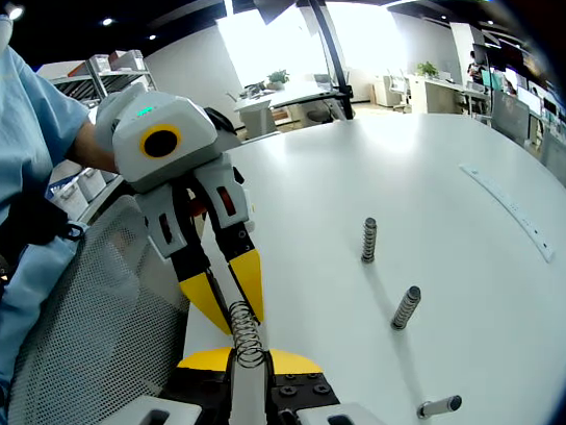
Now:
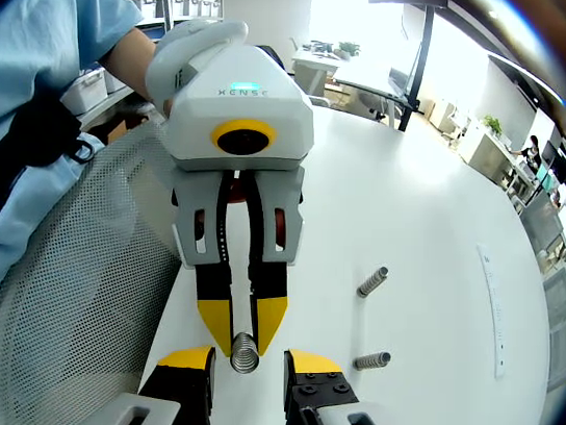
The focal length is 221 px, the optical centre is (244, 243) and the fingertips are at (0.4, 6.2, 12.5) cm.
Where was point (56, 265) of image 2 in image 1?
[70, 329]
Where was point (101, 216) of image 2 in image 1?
[104, 285]
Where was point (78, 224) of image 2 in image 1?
[84, 293]
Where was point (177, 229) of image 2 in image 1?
[152, 238]
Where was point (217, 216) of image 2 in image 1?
[176, 214]
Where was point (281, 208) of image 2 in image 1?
[222, 186]
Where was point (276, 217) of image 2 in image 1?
[220, 194]
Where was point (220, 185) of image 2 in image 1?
[171, 193]
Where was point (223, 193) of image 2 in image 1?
[176, 198]
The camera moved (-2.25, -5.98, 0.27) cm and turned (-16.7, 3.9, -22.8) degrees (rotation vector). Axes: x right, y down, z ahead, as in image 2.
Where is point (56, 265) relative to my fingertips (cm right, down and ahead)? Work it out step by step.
Match in image 1: (70, 329)
Lens distortion: noticeable, but triangulation still works here
Corrected for the turn = (70, 329) rotated by (16.7, -3.9, 22.8) degrees = (41, 187)
Disparity in y = 187 − 265 = -78 px
Pixels from centre = 187 − 243 = -56 px
Depth = (focal length × move down − pixels from centre × move ahead) ÷ disparity = (221 × (-5.98) − (-56) × 0.27) ÷ (-78) = (-1321.58 − (-15.12)) ÷ (-78) = -1306.46 ÷ (-78) = 16.7 cm
Right of the camera ≈ -19.6 cm
Down from the camera ≈ 2.3 cm
Offset = (right, down, depth) − fingertips = (-19.6, 2.3, 16.7) − (0.4, 6.2, 12.5) = (-20.0, -3.9, 4.2) cm
Between the fingers? no
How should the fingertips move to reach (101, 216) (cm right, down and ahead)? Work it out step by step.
Match in image 1: (104, 285)
Lens distortion: noticeable, but triangulation still works here
Corrected for the turn = (104, 285) rotated by (16.7, -3.9, 22.8) degrees = (86, 157)
Disparity in y = 157 − 216 = -59 px
Pixels from centre = 157 − 243 = -86 px
Depth = (focal length × move down − pixels from centre × move ahead) ÷ disparity = (221 × (-5.98) − (-86) × 0.27) ÷ (-59) = (-1321.58 − (-23.22)) ÷ (-59) = -1298.36 ÷ (-59) = 22.0 cm
Right of the camera ≈ -17.0 cm
Down from the camera ≈ -3.2 cm
Offset = (right, down, depth) − fingertips = (-17.0, -3.2, 22.0) − (0.4, 6.2, 12.5) = (-17.4, -9.4, 9.5) cm
Between the fingers? no
